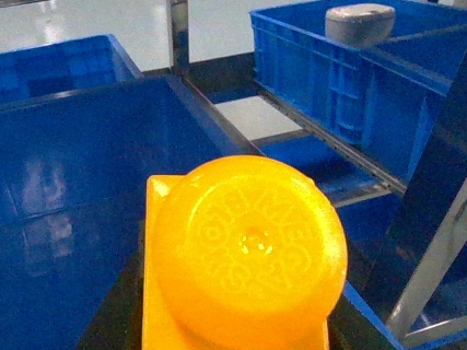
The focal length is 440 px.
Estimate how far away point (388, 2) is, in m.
1.00
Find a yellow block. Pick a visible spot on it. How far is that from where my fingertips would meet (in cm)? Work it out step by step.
Where the fingertips would meet: at (211, 271), depth ≈ 10.0 cm
Yellow block: at (246, 254), depth ≈ 6.5 cm
Ahead = object depth - fingertip depth = 6.5 - 10.0 = -3.5 cm
Right of the fingertips ≈ 0.2 cm
Down from the fingertips ≈ -1.1 cm
Total distance = √(ahead² + right² + down²) = √((-3.5)² + 0.2² + (-1.1)²) = 3.7 cm
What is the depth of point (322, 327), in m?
0.07
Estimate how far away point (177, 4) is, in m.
0.94
